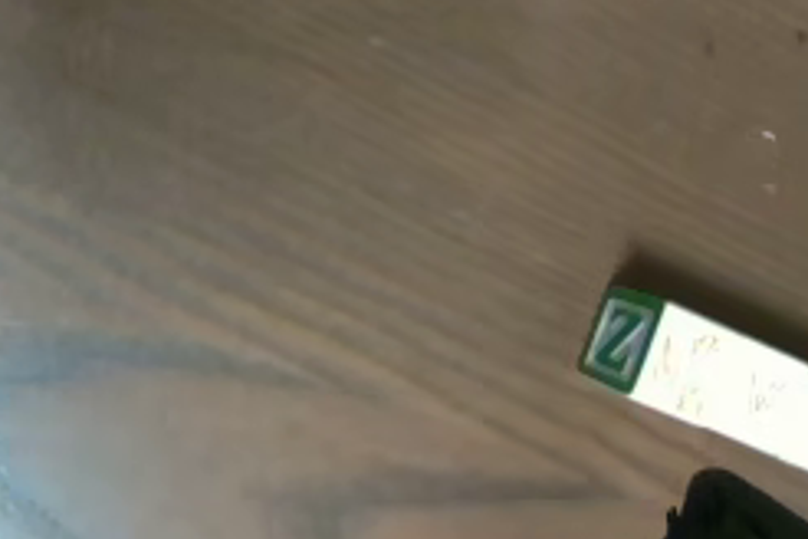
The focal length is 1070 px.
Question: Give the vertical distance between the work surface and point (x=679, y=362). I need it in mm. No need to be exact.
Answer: Roughly 30 millimeters

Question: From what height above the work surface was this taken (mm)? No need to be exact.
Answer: Roughly 288 millimeters

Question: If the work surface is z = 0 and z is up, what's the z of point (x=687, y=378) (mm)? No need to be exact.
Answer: Roughly 30 millimeters

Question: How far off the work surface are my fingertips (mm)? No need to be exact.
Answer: Roughly 199 millimeters

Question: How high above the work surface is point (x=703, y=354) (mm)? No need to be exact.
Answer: Roughly 30 millimeters

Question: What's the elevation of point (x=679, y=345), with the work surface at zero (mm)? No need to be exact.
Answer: Roughly 30 millimeters

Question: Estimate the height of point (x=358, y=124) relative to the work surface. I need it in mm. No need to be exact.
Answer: Roughly 0 millimeters

